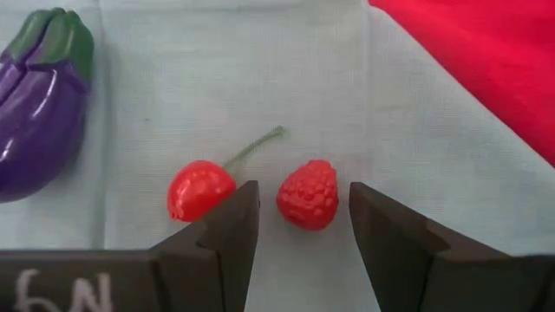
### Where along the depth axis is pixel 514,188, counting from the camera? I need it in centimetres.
12.0 centimetres

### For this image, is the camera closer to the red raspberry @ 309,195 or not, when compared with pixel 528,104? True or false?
true

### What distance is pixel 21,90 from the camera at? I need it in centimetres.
9.4 centimetres

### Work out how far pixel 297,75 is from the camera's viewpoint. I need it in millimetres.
124 millimetres

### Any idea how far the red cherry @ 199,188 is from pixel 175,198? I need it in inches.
0.4 inches

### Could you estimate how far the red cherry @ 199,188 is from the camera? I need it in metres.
0.099 metres

